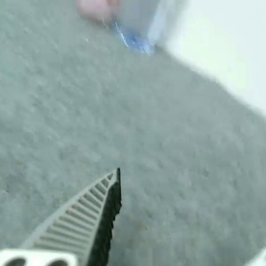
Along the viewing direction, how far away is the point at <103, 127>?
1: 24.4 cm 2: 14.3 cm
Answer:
1
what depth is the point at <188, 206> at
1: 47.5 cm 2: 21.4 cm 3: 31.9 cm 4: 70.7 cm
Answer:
2
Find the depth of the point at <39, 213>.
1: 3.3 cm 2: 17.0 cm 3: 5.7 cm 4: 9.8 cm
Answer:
2
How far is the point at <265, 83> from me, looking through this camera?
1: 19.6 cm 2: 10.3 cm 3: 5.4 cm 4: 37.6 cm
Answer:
4
